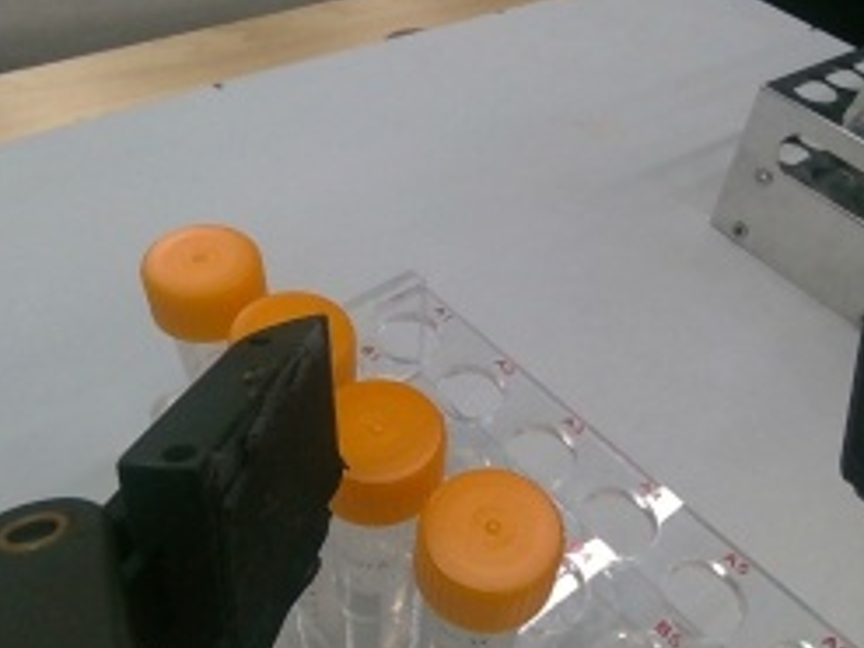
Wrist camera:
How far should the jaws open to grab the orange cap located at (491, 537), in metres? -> I'd say 0.020 metres.
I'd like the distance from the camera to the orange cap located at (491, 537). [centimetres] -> The camera is 10.4 centimetres from the orange cap located at (491, 537).
